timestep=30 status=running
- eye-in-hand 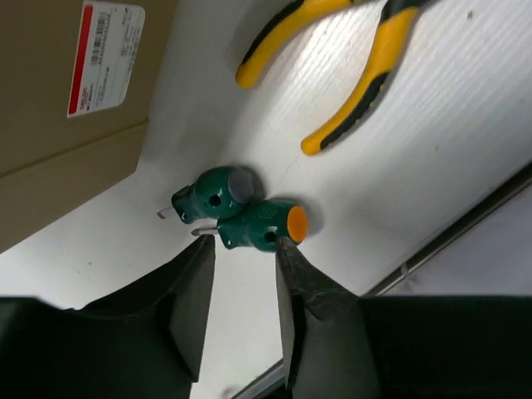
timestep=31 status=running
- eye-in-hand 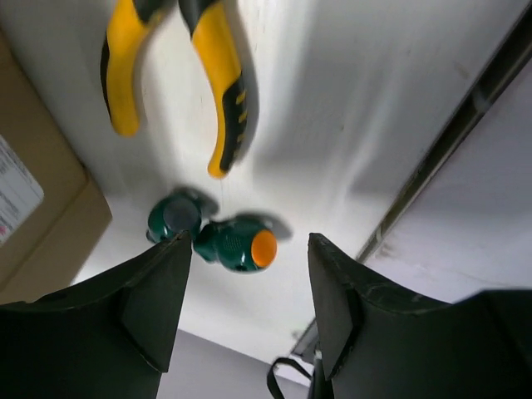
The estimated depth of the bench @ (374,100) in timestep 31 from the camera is 12 cm.
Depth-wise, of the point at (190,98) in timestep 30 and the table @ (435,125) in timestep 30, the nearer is the table @ (435,125) in timestep 30.
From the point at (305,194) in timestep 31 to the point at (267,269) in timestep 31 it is 11 cm.
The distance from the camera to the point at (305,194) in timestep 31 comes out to 18 cm.
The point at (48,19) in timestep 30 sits 12 cm from the camera.
